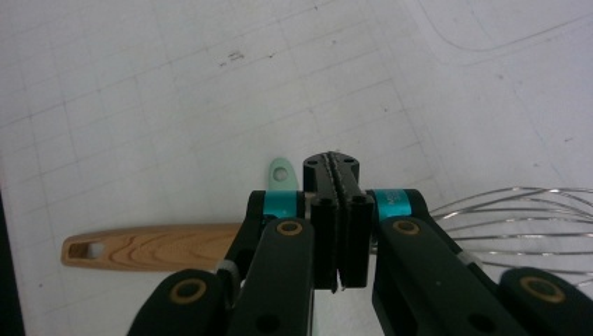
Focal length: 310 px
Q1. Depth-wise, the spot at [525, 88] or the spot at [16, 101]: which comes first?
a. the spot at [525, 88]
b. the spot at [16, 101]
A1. a. the spot at [525, 88]

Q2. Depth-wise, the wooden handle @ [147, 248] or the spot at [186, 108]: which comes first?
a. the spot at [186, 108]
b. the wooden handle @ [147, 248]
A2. b. the wooden handle @ [147, 248]

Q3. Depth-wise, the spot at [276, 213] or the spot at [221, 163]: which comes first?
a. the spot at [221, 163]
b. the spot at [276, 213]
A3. b. the spot at [276, 213]

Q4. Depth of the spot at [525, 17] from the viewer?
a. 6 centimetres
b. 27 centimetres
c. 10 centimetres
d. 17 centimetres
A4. d. 17 centimetres

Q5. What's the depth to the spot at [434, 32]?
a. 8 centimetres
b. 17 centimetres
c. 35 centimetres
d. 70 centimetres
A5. b. 17 centimetres

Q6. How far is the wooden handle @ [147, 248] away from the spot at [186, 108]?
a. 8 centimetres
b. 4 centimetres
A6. a. 8 centimetres

